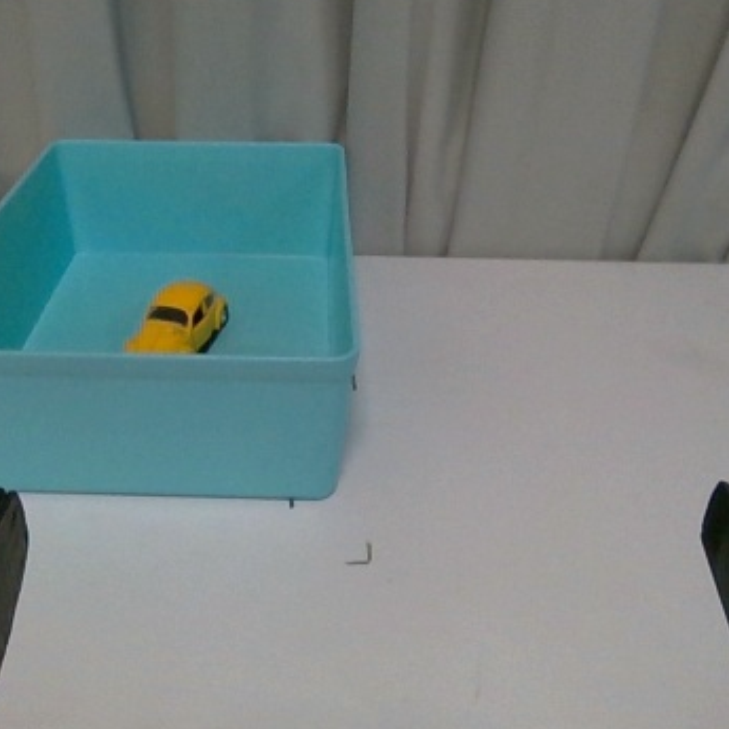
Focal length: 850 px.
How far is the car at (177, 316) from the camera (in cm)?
60.9
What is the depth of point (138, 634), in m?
0.393
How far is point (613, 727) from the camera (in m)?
0.351
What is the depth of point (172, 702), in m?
0.363
